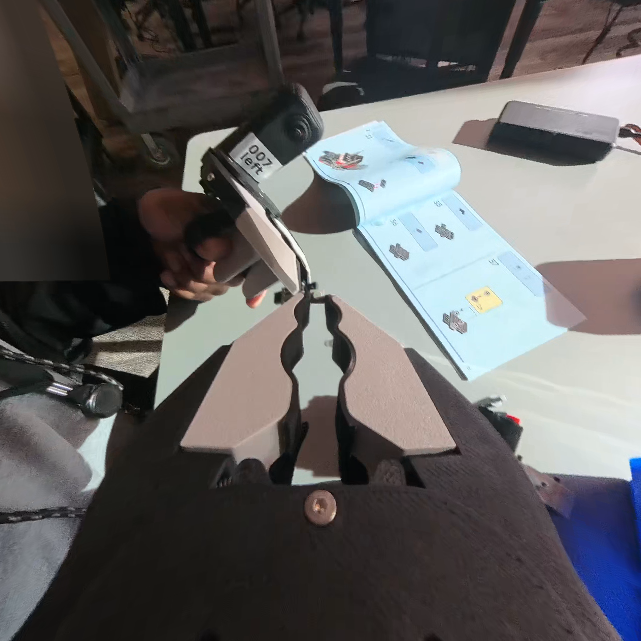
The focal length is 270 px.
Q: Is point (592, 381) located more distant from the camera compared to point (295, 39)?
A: No.
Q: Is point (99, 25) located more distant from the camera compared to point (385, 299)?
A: Yes.
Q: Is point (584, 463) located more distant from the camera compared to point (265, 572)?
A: Yes.
